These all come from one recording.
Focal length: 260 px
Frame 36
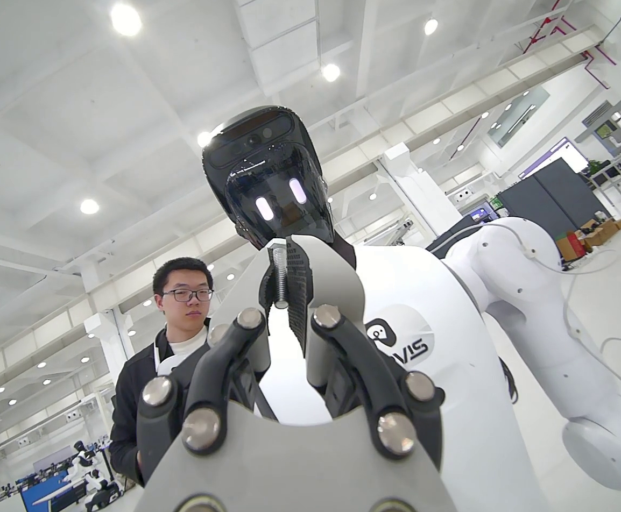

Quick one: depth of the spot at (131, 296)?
The depth is 4.77 m.

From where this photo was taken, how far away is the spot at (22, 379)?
Depth: 5.37 m.

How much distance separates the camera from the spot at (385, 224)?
6.16 m.

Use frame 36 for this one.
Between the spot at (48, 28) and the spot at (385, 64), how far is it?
Around 4.03 m.

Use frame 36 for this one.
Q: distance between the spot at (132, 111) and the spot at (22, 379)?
approx 6.87 m

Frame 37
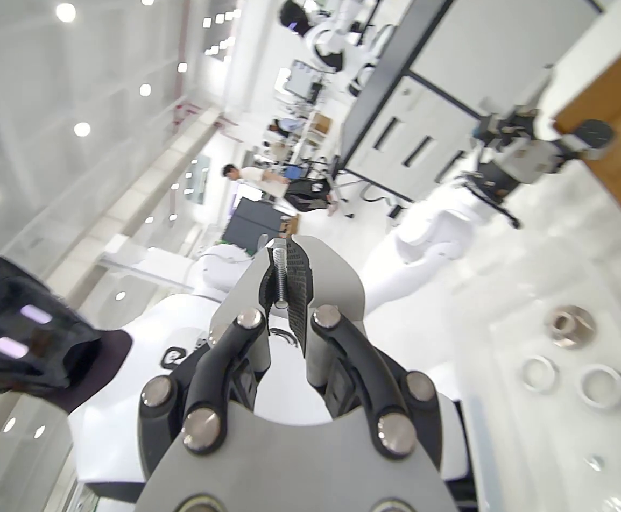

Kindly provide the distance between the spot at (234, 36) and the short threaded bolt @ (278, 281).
About 6.27 m apart.

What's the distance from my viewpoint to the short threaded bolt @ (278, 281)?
It's 0.12 m away.

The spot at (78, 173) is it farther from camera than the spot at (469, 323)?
yes

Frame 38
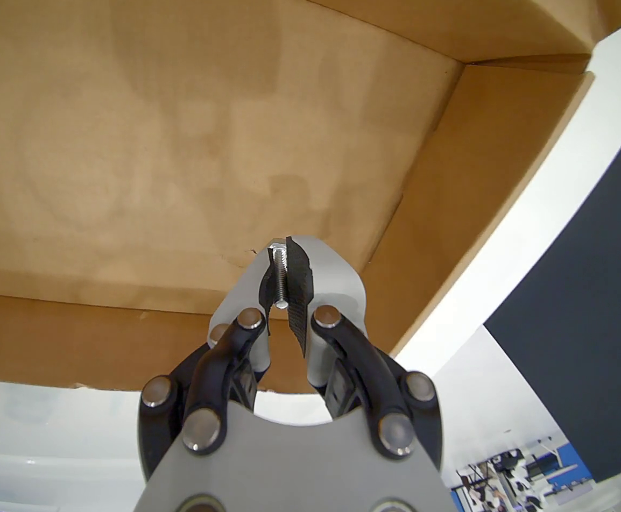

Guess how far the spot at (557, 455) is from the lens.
Around 3.34 m.

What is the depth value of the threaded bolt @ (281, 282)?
0.12 m, roughly.

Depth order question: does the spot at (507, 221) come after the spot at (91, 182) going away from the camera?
yes

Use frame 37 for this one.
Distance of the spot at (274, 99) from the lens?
It's roughly 5.35 m from the lens.

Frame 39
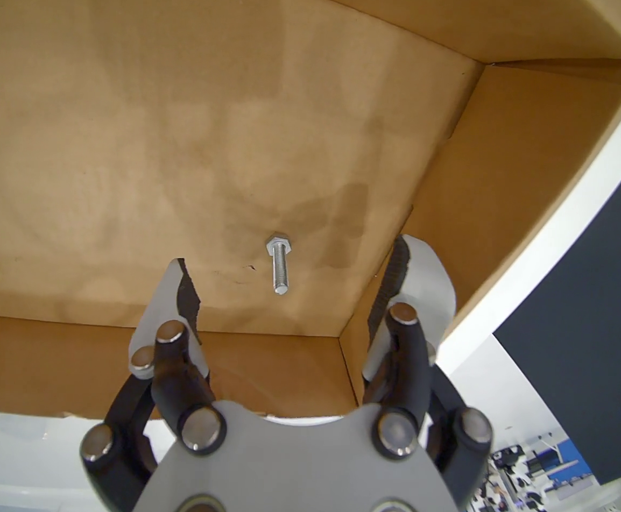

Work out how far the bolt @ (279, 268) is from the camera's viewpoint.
Roughly 0.14 m from the viewpoint.

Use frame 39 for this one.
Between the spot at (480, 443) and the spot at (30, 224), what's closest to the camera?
The spot at (480, 443) is the nearer one.

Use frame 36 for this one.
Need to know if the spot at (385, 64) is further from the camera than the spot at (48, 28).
yes

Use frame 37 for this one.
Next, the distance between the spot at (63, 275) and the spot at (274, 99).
~4.91 m

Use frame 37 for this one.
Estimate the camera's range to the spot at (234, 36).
Maybe 4.62 m.

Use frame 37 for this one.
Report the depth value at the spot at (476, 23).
Somewhere near 0.60 m.

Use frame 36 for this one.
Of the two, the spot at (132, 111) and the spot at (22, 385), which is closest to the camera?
That's the spot at (132, 111).

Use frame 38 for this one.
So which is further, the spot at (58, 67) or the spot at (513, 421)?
The spot at (513, 421) is the more distant one.

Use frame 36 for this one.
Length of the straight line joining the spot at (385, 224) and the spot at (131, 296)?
Looks like 5.53 m.

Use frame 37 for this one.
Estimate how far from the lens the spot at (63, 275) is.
Maybe 3.62 m.

